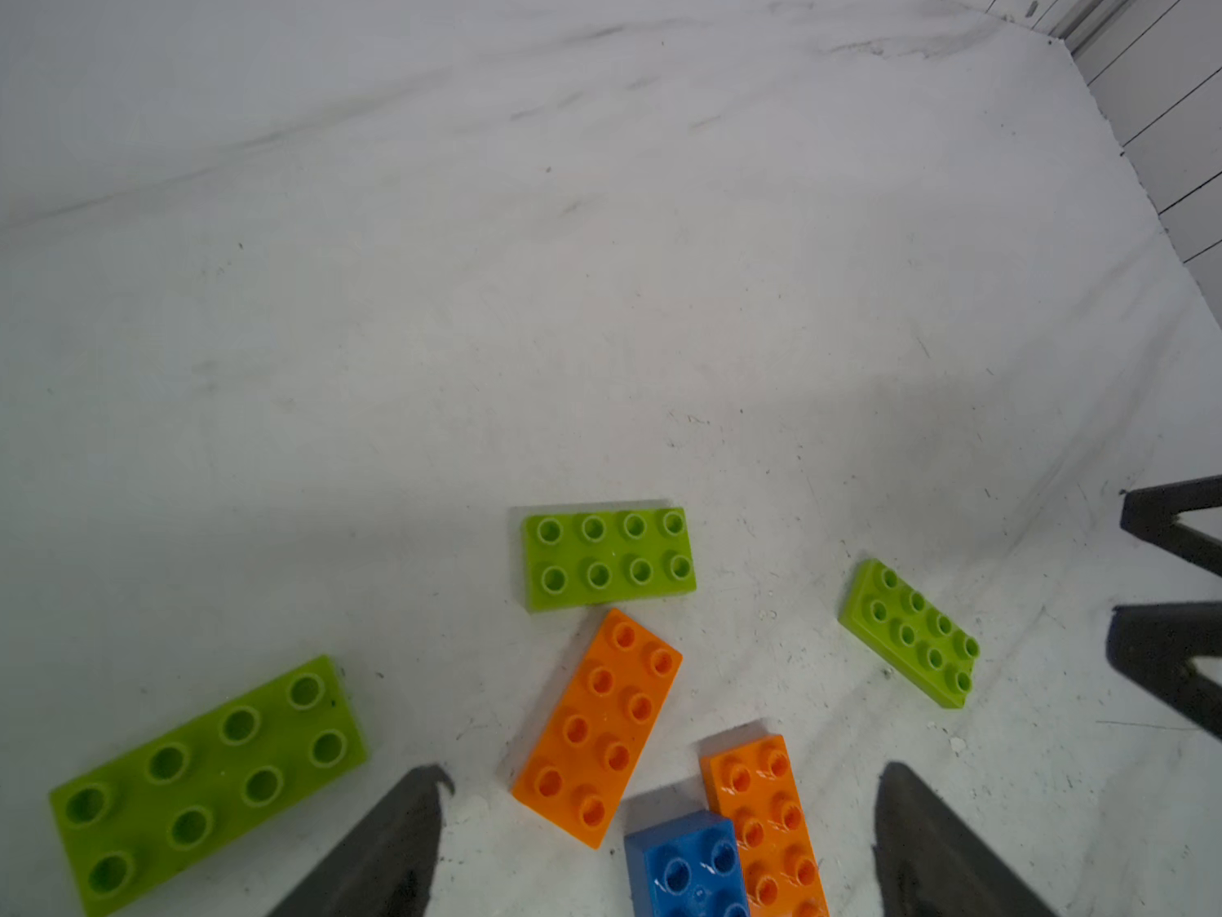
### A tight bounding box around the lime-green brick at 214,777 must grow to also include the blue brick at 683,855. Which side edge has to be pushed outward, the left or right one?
Right.

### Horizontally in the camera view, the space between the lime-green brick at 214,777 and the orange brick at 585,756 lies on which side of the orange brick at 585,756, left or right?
Left.

